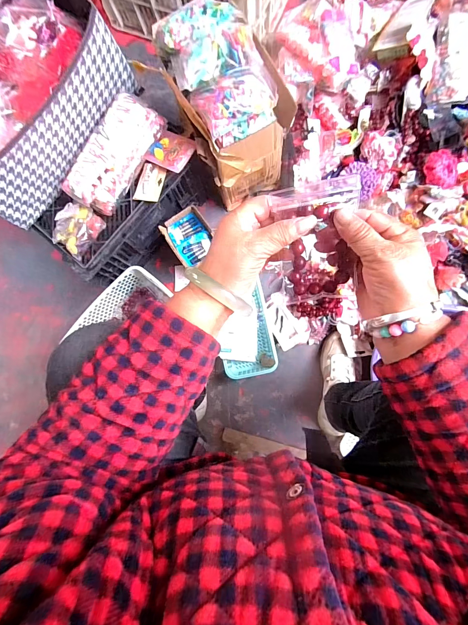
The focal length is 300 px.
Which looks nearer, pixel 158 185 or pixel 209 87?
pixel 209 87

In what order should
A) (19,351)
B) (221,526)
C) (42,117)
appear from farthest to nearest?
1. (19,351)
2. (42,117)
3. (221,526)

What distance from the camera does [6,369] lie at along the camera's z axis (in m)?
0.82

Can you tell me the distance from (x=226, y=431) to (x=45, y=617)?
0.63 metres

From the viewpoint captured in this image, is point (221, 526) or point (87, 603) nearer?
point (87, 603)

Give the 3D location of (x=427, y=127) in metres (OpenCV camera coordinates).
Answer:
(0.472, -0.453, 0.723)

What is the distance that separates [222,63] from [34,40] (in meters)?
0.34

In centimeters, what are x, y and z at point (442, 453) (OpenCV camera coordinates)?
(16.6, 11.2, 23.5)

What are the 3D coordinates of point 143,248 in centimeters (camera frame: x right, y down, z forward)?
(-23.1, -16.4, 75.5)

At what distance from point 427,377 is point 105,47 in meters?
0.71

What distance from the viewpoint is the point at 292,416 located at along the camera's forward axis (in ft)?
2.45

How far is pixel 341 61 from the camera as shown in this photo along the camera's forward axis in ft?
2.38

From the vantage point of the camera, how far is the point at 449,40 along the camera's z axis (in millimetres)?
723

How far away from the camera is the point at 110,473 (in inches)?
9.70

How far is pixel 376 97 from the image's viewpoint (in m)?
0.81

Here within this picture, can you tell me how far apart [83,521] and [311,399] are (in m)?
0.63

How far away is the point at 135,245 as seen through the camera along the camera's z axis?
70.6cm

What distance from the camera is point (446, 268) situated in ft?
2.38

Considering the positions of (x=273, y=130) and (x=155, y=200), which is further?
(x=155, y=200)

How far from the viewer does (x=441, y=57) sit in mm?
724

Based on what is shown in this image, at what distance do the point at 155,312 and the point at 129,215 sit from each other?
0.47 metres

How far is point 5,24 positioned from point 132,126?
273 mm

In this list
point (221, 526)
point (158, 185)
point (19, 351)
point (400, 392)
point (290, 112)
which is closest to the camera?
point (221, 526)
